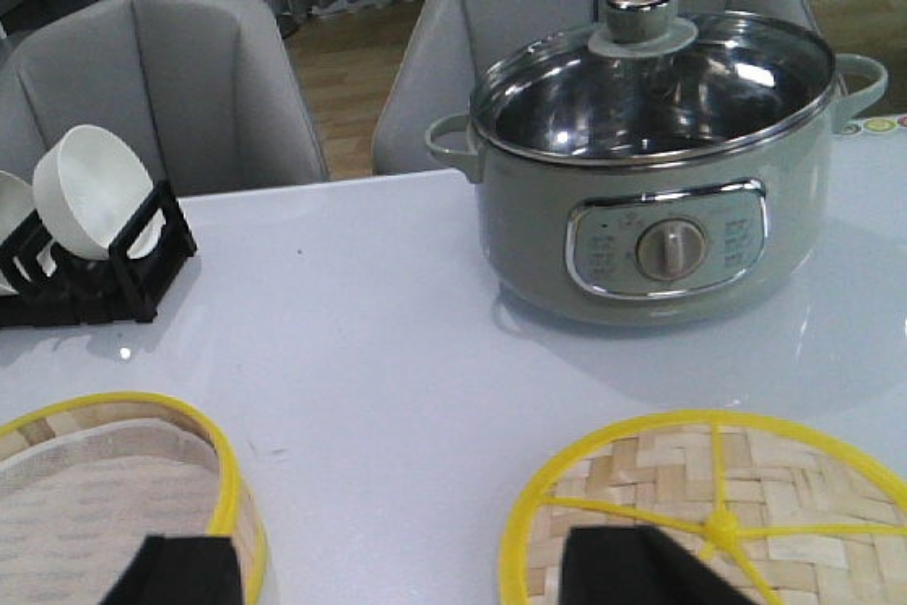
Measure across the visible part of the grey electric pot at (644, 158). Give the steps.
Real size: about 25.7 cm
Edge pixels: (480, 82), (818, 232)
Size in pixels = sqrt((818 - 480)^2 + (232 - 82)^2) = 370 px
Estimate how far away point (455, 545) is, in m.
0.47
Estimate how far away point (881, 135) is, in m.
0.71
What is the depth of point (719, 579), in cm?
8.9
